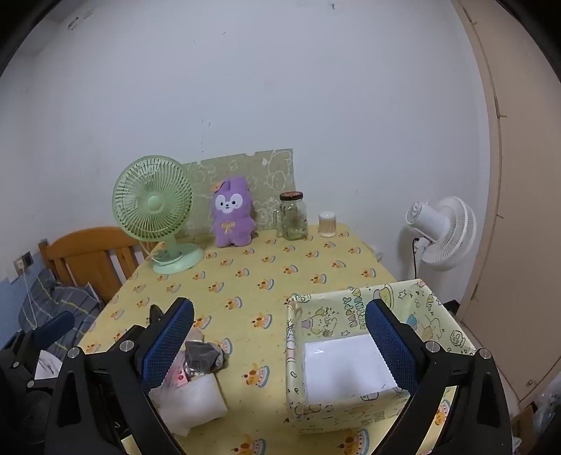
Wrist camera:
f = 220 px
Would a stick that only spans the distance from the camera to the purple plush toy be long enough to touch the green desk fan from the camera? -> Yes.
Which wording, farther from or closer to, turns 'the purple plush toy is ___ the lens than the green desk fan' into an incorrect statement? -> Closer to.
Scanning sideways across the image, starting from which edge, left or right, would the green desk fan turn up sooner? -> Left.
